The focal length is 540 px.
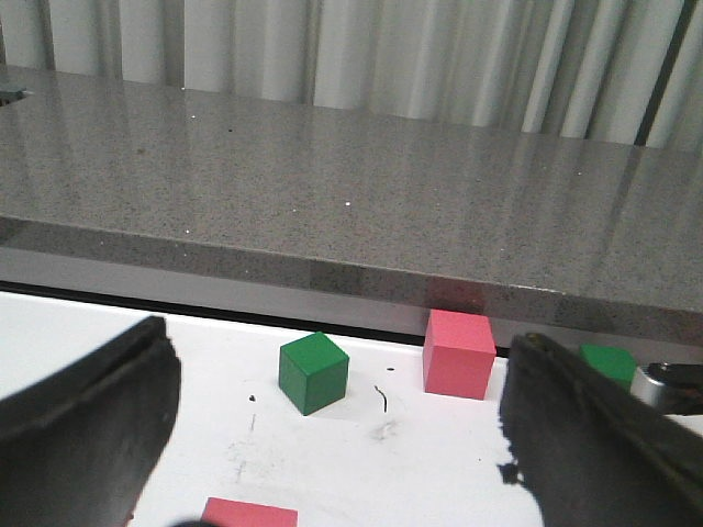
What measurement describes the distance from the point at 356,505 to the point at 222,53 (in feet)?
3.105

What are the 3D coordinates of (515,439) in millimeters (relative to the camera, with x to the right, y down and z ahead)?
(31, 39, 104)

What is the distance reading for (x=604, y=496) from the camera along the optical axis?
7.8 centimetres

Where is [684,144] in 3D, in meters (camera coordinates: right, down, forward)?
(0.675, -0.193, 1.104)

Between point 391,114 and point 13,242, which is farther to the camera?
point 391,114

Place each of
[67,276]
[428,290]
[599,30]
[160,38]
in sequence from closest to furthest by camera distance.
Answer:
[428,290], [67,276], [599,30], [160,38]

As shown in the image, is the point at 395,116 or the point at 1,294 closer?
the point at 1,294

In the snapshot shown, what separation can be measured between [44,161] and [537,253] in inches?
25.43

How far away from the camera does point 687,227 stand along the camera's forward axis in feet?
2.446

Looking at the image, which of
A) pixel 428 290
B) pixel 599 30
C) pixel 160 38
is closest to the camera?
pixel 428 290

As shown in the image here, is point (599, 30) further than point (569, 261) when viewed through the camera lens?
Yes

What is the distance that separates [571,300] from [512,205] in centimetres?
22.3

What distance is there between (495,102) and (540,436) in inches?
42.41

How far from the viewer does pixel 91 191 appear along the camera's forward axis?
65.8 cm

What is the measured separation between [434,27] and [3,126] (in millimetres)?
749

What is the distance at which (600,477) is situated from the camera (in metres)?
0.079

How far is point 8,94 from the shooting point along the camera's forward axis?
0.993m

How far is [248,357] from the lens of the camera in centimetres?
56.4

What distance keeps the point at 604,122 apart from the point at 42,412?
121.1 cm

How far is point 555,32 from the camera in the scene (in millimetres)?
1016

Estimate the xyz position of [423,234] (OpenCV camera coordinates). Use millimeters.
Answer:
(85, -6, 645)

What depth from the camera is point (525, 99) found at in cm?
109.9

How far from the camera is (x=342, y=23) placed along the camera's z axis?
3.389ft
